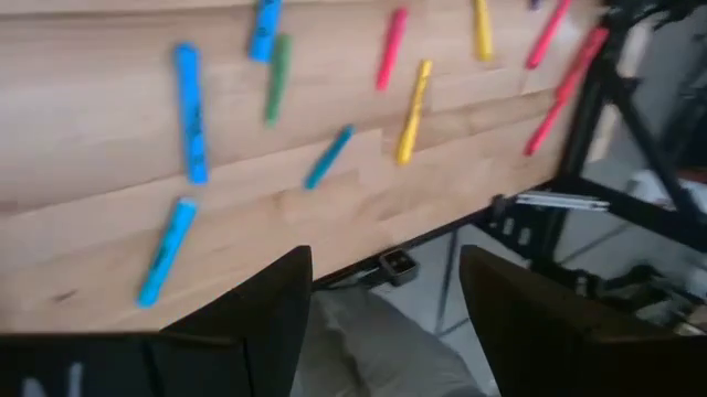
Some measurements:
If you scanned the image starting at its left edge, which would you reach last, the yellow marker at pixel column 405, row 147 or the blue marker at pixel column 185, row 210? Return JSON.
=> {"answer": "the yellow marker"}
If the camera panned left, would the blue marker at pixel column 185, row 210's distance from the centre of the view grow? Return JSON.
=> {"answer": "no"}
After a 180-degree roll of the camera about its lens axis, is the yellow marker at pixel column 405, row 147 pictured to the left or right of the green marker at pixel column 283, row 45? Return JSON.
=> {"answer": "left"}
